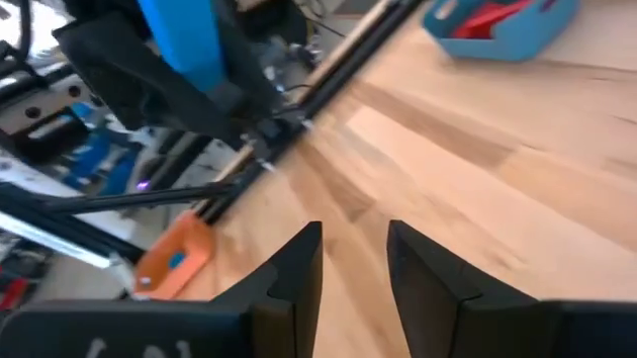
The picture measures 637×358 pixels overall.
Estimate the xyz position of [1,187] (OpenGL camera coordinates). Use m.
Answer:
(-0.493, -0.013, -0.511)

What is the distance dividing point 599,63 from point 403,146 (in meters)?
0.196

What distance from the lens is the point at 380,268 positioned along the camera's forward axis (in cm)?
31.7

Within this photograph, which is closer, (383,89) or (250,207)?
(383,89)

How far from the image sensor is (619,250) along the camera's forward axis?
19.9cm

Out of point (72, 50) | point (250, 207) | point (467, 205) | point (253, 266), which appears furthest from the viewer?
point (250, 207)

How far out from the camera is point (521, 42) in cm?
33.2

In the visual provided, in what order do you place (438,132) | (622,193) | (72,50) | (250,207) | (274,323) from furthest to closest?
(250,207), (438,132), (622,193), (72,50), (274,323)

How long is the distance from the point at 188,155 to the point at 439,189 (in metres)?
0.882

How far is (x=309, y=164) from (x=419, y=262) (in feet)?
1.545

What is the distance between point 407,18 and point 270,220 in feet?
1.526

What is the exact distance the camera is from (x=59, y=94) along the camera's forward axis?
0.566 ft

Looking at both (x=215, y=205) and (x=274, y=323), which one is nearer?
(x=274, y=323)

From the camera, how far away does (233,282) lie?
1.602ft

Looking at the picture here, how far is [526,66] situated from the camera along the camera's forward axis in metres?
0.342

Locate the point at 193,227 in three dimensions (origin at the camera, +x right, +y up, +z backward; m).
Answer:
(-0.225, -0.087, -0.592)

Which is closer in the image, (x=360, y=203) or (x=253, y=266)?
(x=360, y=203)

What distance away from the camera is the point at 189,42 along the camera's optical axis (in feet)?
0.513

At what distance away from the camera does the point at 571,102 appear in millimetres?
281

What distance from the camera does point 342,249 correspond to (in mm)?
370

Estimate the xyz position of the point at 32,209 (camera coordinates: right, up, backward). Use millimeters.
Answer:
(-463, -50, -530)

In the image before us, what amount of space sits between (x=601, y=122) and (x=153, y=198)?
649mm

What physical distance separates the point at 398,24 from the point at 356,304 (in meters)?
0.557
